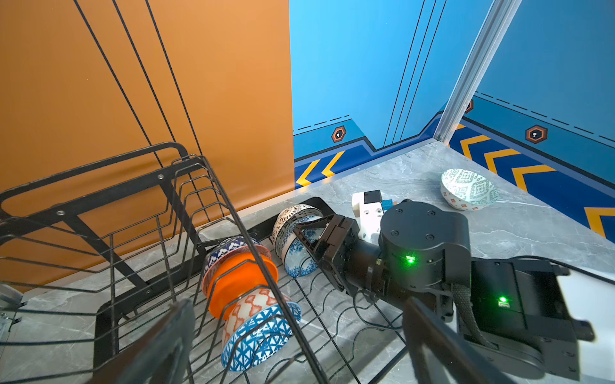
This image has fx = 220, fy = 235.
What is the depth gap between the gripper fingertips and the orange-white diamond bowl at x=256, y=306, along the approach direction only (millimeters)?
Answer: 120 millimetres
What left-right and up-down translation of the end effector aligns it with the blue triangle bowl at x=263, y=339, leaving depth alone (millimeters)?
Answer: 54 millimetres to the left, then 253 millimetres down
lateral delta fingertips to the plain orange bowl at x=242, y=279
(Unit: millimeters)
Answer: 81 millimetres to the left
how far left or right do the fingers have to go to be in line with the orange-white diamond bowl at x=256, y=306
(Unit: millimeters)
Answer: 52 millimetres to the left
How far in front of the end effector tip, along its axis, is the plain orange bowl at x=242, y=279 (millimeters)?
Answer: 166 millimetres
